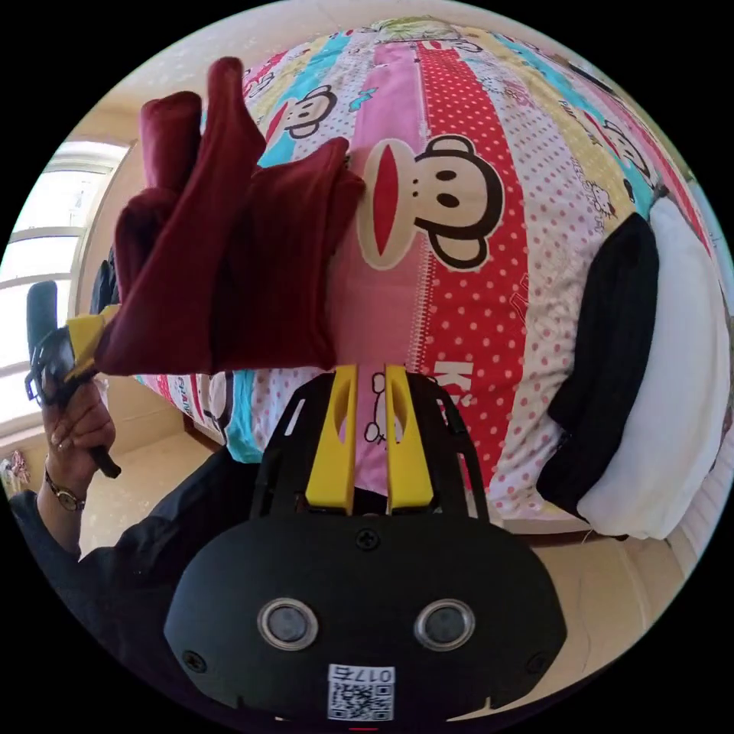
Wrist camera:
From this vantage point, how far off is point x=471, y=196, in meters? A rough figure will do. 0.18
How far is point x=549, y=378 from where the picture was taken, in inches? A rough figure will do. 7
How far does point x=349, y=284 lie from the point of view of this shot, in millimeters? 241
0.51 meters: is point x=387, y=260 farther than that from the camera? No.
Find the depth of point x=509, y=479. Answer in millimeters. 204
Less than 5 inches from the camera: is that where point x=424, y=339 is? No.
